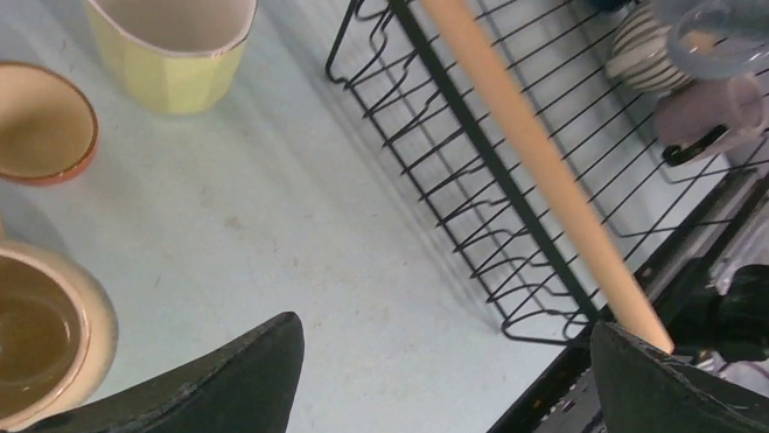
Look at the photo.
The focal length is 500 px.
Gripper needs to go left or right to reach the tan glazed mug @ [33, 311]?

That's left.

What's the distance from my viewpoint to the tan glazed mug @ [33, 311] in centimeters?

It's roughly 29.7 centimetres from the lens.

